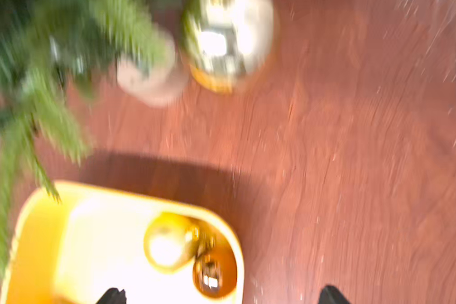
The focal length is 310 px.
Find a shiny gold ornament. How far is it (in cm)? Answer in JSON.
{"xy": [172, 235], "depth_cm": 29.6}
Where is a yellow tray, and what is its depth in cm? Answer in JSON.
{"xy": [79, 239], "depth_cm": 37.0}
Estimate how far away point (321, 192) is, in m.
0.32
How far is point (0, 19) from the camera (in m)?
0.17
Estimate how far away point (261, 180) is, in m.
0.34
